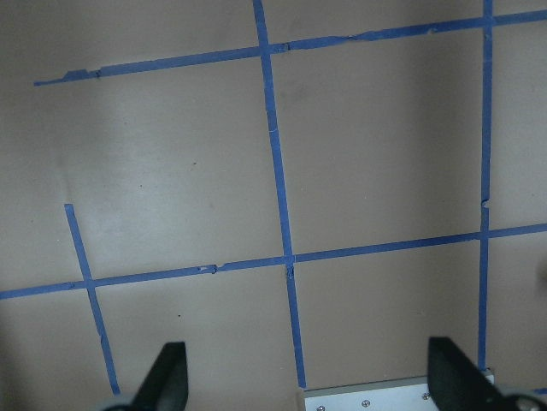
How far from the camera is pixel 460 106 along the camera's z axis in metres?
0.44

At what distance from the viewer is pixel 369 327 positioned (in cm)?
51.3

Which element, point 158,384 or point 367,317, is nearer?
point 158,384

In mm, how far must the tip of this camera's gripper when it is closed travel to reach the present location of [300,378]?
410

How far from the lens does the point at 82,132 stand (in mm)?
442

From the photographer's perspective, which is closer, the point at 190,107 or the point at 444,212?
the point at 190,107

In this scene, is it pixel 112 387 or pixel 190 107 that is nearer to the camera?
pixel 190 107

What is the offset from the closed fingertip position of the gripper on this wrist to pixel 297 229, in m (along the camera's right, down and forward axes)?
(0.015, -0.030, 0.317)

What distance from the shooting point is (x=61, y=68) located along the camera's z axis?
0.42 m

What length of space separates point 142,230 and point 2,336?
23.9 cm

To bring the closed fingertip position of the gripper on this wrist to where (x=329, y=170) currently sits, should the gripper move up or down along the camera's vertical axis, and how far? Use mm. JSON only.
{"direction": "up", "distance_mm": 98}

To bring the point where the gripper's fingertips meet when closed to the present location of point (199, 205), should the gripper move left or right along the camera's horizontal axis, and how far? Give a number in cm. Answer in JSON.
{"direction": "left", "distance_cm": 10.1}

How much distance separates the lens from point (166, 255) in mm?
483

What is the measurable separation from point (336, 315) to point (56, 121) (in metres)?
0.40

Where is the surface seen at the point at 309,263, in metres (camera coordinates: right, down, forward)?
(0.042, 0.071, 0.489)

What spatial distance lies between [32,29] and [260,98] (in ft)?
0.81

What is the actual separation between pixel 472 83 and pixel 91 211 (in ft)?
1.50

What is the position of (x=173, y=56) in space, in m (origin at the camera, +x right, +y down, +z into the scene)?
(-0.109, -0.158, 0.424)

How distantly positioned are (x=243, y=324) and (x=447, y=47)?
1.319ft

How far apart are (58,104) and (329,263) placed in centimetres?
35.8

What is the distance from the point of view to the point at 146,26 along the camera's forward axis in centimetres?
41.5

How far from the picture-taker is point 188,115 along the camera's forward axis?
1.443 feet

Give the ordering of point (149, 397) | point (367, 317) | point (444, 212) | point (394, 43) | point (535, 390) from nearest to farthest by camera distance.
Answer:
point (149, 397)
point (394, 43)
point (444, 212)
point (367, 317)
point (535, 390)

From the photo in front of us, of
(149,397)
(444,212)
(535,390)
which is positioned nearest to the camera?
(149,397)

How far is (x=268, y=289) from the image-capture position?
0.50 metres

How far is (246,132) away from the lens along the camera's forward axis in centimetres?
44.6

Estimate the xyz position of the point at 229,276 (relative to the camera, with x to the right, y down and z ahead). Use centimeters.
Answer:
(-5.7, 8.7, 49.1)
